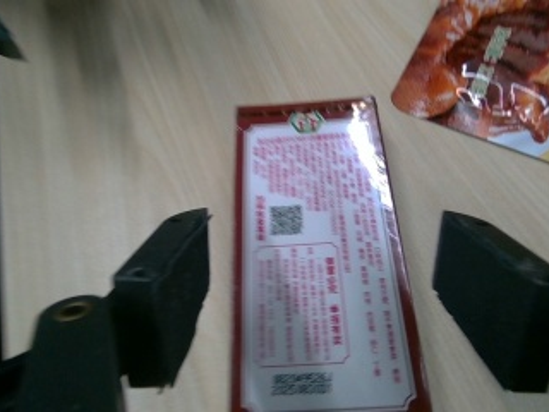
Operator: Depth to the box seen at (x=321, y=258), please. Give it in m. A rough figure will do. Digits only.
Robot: 0.13
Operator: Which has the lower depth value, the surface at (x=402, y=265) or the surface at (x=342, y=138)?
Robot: surface at (x=402, y=265)
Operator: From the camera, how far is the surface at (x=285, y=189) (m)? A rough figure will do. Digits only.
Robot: 0.14
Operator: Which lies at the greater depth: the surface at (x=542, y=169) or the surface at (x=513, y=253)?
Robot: surface at (x=542, y=169)
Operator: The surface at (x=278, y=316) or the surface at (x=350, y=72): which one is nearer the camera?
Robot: surface at (x=278, y=316)
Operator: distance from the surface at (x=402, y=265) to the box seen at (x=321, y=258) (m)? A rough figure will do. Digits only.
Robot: 0.03
